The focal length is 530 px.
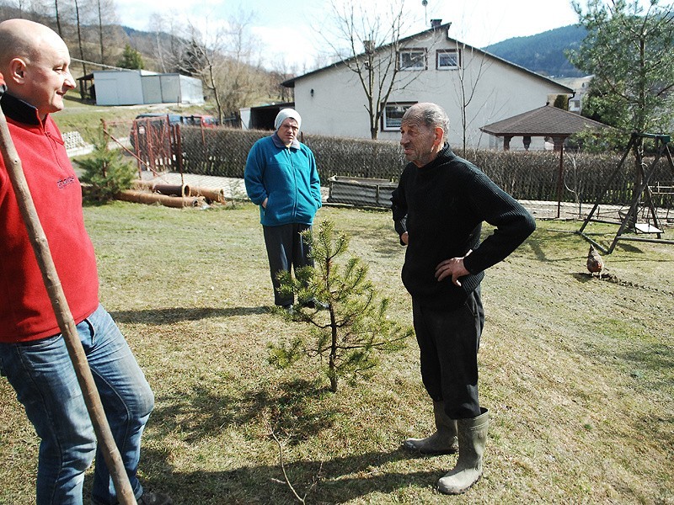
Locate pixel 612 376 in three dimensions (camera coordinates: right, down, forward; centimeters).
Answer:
(231, 104, 440)

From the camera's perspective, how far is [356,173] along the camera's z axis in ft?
59.5

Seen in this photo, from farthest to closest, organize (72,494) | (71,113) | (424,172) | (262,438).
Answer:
1. (71,113)
2. (262,438)
3. (424,172)
4. (72,494)

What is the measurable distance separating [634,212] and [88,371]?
35.3 ft

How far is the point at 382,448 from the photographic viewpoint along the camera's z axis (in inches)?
122

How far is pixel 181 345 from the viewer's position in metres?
4.40

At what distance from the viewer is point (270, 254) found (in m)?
4.88

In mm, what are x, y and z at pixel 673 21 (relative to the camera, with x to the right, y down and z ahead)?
(6383, -4386, 9961)

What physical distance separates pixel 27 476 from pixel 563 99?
34.0 m

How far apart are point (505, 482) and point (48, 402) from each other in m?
2.27

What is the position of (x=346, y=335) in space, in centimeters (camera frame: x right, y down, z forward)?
(6, 54, 344)

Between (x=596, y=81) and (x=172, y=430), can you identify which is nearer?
(x=172, y=430)

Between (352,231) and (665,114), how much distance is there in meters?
6.53

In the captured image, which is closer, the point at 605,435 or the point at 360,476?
the point at 360,476

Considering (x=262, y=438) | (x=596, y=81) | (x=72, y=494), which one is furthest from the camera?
(x=596, y=81)

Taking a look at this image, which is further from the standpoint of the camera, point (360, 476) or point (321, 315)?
point (321, 315)

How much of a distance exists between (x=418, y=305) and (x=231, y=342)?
2.17 metres

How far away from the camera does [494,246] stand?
7.89ft

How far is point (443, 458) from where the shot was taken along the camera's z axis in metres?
3.00

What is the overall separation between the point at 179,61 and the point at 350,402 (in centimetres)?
4484

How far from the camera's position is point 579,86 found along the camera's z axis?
54.3 meters

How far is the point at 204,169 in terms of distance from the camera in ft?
67.5

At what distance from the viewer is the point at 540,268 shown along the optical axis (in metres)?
8.30
